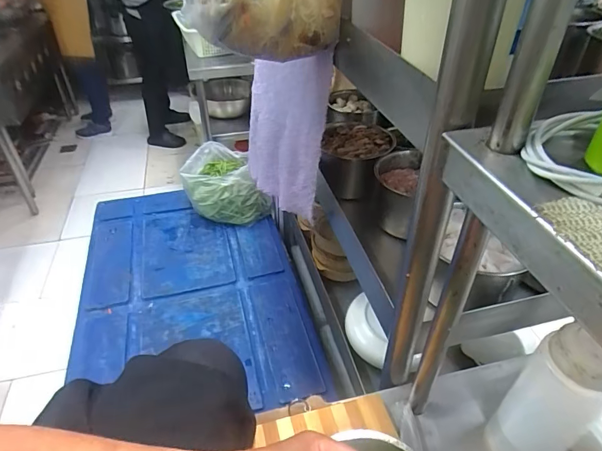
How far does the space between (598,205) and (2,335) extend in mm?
2063

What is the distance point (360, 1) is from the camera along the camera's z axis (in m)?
0.510

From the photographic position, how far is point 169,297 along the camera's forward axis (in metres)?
1.090

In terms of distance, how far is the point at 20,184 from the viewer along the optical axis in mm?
2138

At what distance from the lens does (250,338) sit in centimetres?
99.6

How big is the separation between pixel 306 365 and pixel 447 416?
1.373 ft

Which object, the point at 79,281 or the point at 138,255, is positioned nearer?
the point at 138,255

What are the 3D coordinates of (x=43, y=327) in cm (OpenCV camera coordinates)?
(-112.0, 44.3, 175.7)

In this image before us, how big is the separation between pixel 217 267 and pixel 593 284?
3.424 ft

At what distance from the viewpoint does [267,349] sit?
38.18 inches

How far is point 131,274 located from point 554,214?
1.127 metres

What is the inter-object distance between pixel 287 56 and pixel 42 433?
54.0 cm

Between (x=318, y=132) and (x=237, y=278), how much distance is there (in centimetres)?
58.7

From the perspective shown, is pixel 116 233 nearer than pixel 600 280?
No

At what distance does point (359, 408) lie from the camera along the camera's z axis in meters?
0.565

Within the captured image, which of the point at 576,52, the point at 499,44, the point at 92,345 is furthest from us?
the point at 92,345

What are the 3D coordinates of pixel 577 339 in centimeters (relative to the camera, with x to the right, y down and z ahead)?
(26.3, 10.9, 38.5)

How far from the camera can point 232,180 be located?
125.7 centimetres

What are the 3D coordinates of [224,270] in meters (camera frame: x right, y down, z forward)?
(-0.219, 0.129, 1.165)

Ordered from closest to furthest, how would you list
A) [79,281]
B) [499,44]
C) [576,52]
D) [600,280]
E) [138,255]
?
[600,280] < [499,44] < [576,52] < [138,255] < [79,281]

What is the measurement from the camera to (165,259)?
1.207m

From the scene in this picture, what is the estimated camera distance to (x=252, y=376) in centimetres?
92.6

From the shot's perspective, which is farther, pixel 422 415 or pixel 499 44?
pixel 422 415
